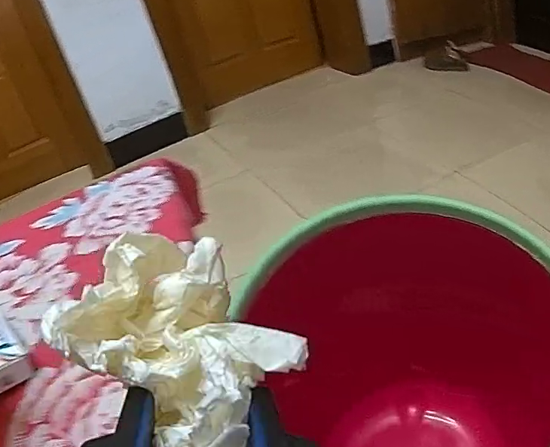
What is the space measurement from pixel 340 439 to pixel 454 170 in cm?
113.2

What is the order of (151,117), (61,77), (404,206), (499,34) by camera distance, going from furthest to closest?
(499,34)
(151,117)
(61,77)
(404,206)

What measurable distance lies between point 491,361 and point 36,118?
2007mm

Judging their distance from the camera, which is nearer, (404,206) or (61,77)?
(404,206)

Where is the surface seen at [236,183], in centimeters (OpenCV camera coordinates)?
(-12.6, -13.5, 156.1)

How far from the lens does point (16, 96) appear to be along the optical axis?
1.751 meters

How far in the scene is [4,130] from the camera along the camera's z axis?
1809 millimetres

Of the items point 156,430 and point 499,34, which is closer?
point 156,430

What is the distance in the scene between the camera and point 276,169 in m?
1.586

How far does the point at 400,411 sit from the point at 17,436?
0.373m

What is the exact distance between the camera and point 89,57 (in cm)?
163.6

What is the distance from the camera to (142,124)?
1.875 m

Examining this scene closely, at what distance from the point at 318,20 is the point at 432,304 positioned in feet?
7.307

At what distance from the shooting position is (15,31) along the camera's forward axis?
160.2cm

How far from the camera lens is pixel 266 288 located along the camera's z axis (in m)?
0.326

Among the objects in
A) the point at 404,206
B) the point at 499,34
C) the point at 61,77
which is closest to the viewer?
the point at 404,206

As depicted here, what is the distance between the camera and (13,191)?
1.944 meters

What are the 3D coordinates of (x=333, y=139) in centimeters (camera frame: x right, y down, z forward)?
(22.0, -31.3, 169.3)

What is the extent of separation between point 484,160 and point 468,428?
1.171 metres

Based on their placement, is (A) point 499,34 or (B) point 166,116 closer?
(B) point 166,116

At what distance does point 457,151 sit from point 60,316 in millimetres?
1530

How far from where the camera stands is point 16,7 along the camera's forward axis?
1551 mm

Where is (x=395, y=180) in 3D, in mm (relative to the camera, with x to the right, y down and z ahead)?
(371, -136, 1384)
